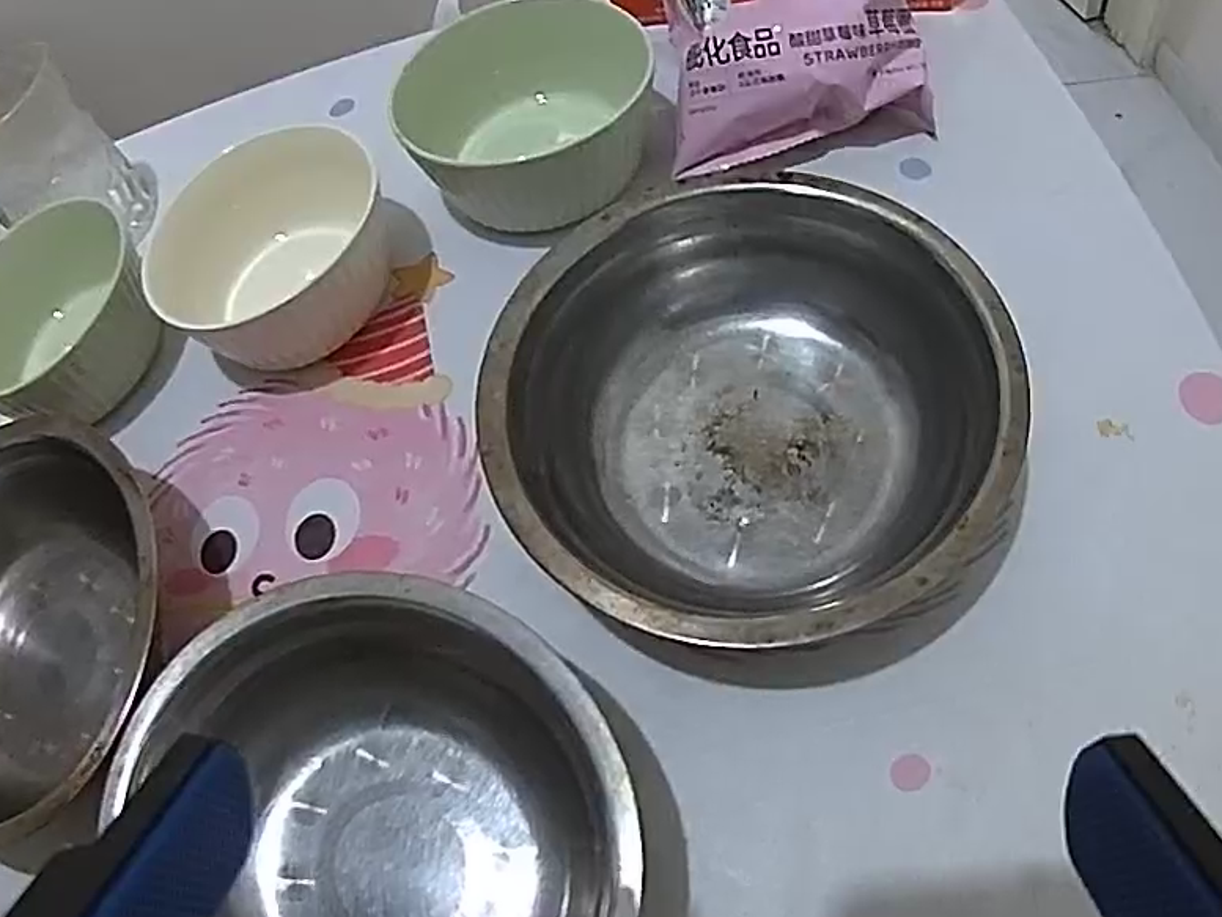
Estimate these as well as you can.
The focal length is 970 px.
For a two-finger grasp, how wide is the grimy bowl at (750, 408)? 18.0 cm.
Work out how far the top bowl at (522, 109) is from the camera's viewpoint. 45.5 cm.
